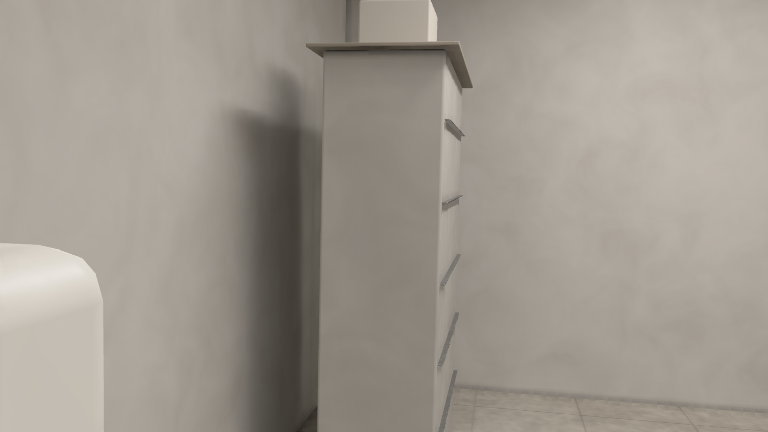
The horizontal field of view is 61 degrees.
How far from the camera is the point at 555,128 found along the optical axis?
391.5 centimetres

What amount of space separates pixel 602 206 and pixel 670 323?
806 millimetres

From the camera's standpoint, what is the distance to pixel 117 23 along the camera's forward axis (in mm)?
1700

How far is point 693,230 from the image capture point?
3.810m

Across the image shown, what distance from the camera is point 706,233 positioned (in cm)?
379.8

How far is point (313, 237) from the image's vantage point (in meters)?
3.561

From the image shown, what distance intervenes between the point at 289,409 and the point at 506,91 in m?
2.239

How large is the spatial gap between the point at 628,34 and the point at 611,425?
224.7 centimetres

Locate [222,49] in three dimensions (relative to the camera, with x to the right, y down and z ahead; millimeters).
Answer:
(-584, -602, 2335)

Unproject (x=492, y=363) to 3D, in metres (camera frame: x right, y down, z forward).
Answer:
(0.684, 0.929, 4.068)

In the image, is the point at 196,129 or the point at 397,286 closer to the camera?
the point at 196,129

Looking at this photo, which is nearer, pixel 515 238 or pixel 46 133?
pixel 46 133

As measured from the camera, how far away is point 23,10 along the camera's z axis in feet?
4.487

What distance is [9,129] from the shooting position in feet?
4.398

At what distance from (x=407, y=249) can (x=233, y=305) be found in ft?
2.385

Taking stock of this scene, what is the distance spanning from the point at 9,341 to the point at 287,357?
3103mm

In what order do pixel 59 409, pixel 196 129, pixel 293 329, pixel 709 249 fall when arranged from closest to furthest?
pixel 59 409, pixel 196 129, pixel 293 329, pixel 709 249

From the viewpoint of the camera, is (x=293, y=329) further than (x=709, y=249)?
No

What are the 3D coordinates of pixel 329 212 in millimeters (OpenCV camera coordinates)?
(-202, -13, 2390)

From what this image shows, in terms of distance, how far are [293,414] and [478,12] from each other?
257.5 cm

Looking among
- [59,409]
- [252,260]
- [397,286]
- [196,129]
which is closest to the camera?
[59,409]

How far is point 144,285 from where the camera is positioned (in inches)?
73.77

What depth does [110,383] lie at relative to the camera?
1724 mm
